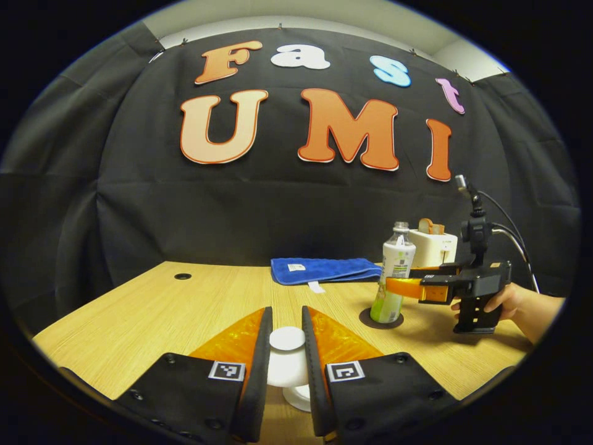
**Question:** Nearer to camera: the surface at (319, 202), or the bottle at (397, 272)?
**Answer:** The bottle at (397, 272)

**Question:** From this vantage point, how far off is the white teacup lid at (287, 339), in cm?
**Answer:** 10.1 centimeters

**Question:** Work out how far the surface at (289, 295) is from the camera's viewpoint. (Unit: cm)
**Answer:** 46.6 centimeters

